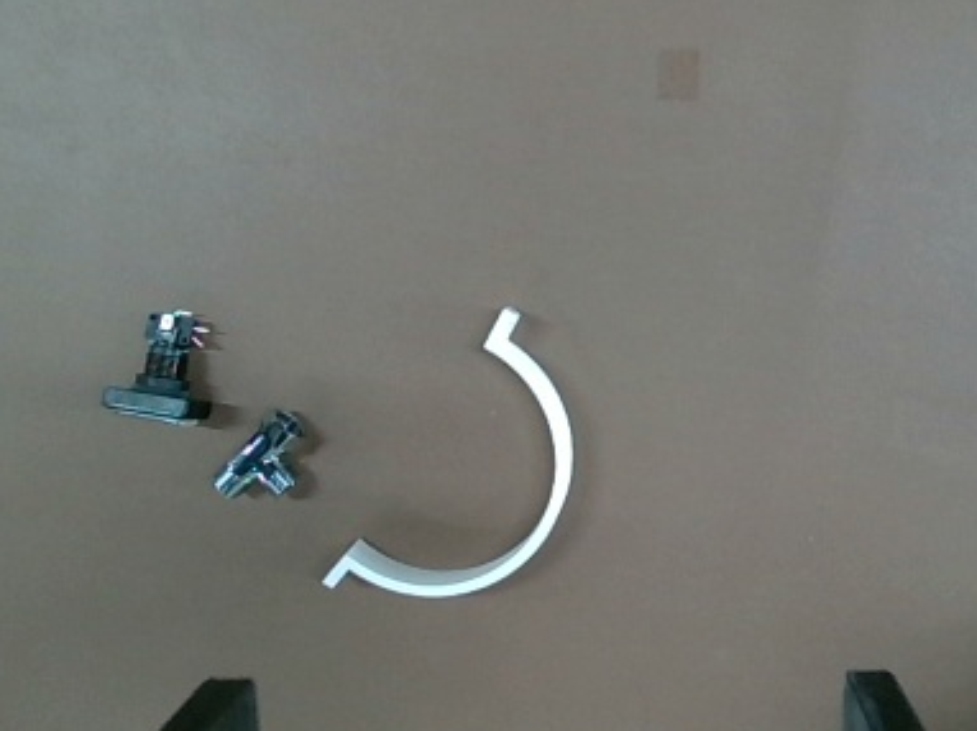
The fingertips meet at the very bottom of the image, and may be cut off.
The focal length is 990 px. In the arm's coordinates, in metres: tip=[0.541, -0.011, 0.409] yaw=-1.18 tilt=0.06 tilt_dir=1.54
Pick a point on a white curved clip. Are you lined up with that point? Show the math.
White curved clip: at (364, 561)
Going straight down, the gripper lands at: (643, 383)
Gap right in the picture ≈ -0.166 m
Gap up in the picture ≈ -0.101 m
Picture right, in the arm's axes = (cos(yaw), sin(yaw)) = (cos(-1.18), sin(-1.18)) = (0.381, -0.925)
Picture up, in the arm's axes = (-sin(yaw), cos(yaw)) = (0.925, 0.381)
Move = gap right * picture right + gap up * picture up = -0.166 * (0.381, -0.925) + (-0.101) * (0.925, 0.381) = (-0.157, 0.115) m
New position = tip + move = (0.541, -0.011) + (-0.157, 0.115) = (0.384, 0.104) m
Distance to move = sqrt((-0.157)^2 + 0.115^2) = 0.195 m
Lined up (within 0.02 m)? 0.195 >= 0.02, so no
